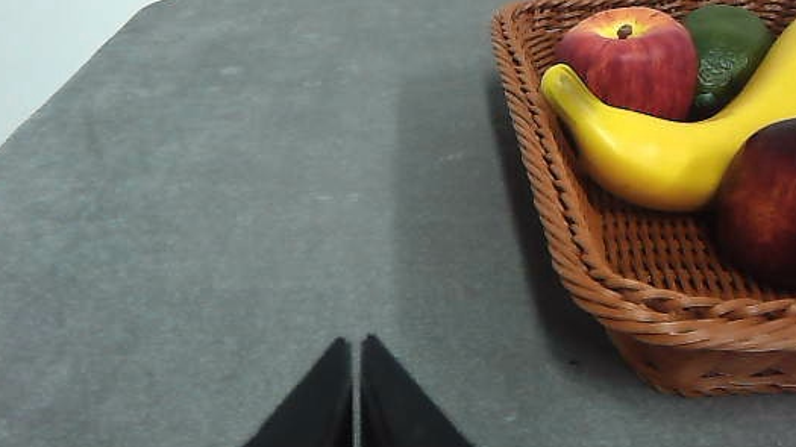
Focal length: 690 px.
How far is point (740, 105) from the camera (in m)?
0.320
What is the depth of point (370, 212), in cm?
36.0
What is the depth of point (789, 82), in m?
0.318
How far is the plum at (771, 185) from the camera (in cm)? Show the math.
Physical span ≈ 6.2 cm
Edges: (771, 126), (771, 285)
Span in the image = 285 - 126 = 159 px
Depth = focal length × physical span / span in the image = 690 × 6.2 / 159 = 26.9 cm
